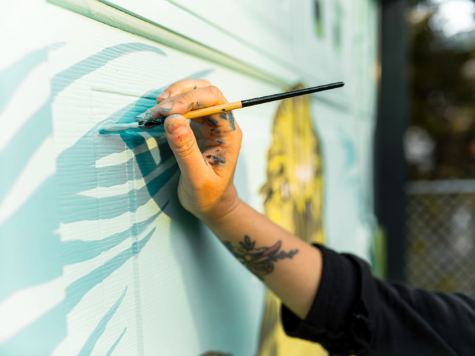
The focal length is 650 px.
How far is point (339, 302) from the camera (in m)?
0.585
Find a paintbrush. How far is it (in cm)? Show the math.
Location: (215, 110)
Opposite edges: (99, 130), (343, 83)
Size in the image = sqrt((343 - 99)^2 + (130 - 83)^2) = 248 px
Real size: about 17.5 cm
Depth = focal length * real size / size in the image = 650 * 17.5 / 248 = 45.9 cm
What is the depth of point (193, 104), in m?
0.456
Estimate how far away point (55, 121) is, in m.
0.413
